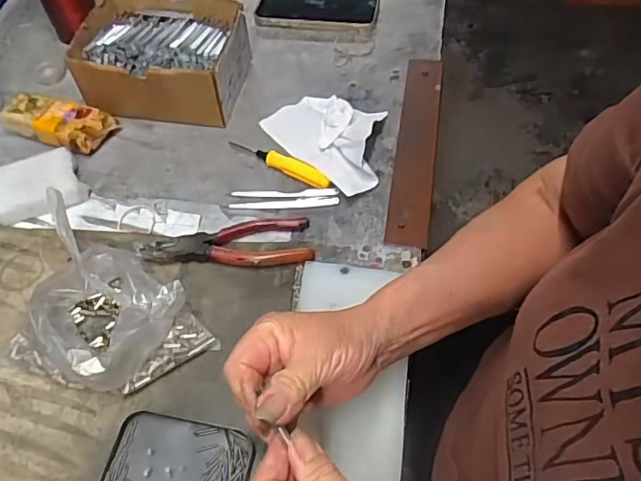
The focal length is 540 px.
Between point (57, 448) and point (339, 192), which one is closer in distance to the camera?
point (57, 448)

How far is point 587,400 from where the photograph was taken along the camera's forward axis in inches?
9.73

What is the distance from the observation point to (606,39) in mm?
1476

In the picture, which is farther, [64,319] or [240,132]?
[240,132]

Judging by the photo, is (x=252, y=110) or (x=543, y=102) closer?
(x=252, y=110)

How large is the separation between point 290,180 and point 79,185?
20.5 centimetres

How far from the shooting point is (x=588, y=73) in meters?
1.427

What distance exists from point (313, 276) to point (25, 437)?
0.835 ft

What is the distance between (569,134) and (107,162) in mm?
1146

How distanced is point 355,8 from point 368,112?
16.7cm

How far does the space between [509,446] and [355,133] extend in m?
0.322

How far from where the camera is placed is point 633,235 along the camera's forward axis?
256 millimetres

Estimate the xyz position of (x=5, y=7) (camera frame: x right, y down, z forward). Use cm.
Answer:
(-40.0, -29.3, 70.5)

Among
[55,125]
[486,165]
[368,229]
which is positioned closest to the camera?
[368,229]

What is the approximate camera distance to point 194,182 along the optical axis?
1.762ft

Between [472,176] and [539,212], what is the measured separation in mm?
959

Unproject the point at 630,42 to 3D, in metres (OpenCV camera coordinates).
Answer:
(0.795, -0.501, 1.460)

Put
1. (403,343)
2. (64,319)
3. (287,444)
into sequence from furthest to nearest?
(64,319) → (403,343) → (287,444)

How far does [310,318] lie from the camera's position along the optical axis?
32.4cm

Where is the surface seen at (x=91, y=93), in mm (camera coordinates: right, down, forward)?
(-238, -151, 570)

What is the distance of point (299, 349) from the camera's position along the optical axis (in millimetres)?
301

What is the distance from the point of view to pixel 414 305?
0.346m

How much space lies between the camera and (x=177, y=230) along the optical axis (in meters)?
0.499
